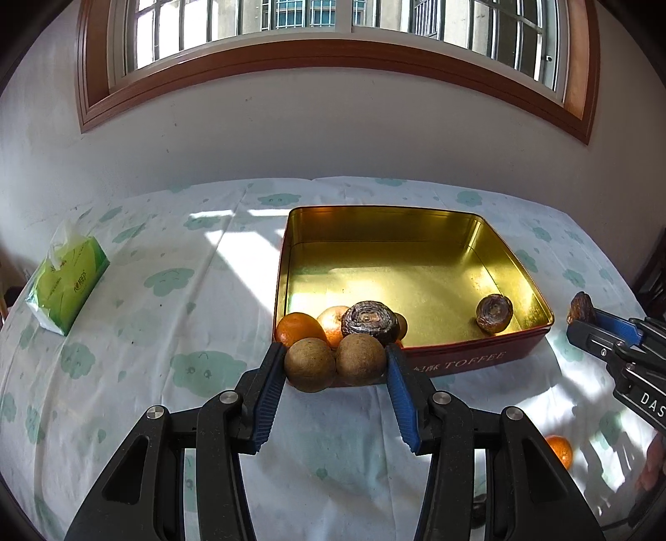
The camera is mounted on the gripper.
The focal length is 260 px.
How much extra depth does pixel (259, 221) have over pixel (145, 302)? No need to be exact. approx. 11 centimetres
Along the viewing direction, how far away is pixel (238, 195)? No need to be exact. approx. 39 centimetres
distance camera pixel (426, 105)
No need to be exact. approx. 44 centimetres
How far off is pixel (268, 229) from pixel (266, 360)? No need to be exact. approx. 25 centimetres
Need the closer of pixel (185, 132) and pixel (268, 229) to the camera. pixel (268, 229)
